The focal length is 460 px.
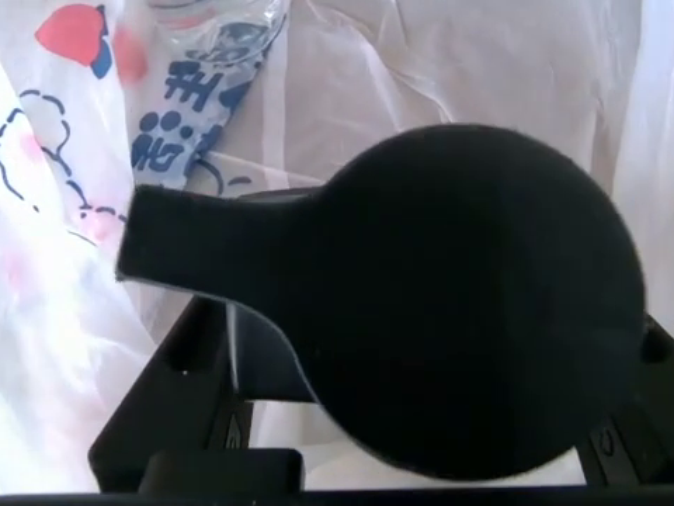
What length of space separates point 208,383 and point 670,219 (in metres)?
0.201

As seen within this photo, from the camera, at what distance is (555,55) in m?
0.191

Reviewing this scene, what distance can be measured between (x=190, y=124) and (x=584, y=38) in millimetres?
174

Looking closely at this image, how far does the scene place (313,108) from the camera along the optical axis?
0.675ft

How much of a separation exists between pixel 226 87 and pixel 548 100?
14.1cm

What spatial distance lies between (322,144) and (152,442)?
0.154 meters

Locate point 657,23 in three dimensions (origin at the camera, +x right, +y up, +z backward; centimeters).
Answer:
(13.9, 10.0, -19.1)

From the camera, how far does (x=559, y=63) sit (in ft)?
0.628

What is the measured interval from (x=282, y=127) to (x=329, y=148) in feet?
0.078

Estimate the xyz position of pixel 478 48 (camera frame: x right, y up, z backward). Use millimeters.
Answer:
(59, 85, -187)

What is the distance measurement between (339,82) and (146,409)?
0.168 meters

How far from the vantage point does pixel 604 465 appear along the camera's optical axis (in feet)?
0.259

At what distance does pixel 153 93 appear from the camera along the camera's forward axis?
198 millimetres

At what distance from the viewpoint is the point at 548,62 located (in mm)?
191

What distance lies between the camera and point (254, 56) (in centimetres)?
21.1

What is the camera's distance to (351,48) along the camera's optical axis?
20.5 centimetres

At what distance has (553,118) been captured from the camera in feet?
0.630

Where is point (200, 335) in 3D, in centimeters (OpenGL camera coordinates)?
(-2.7, -1.6, -9.2)
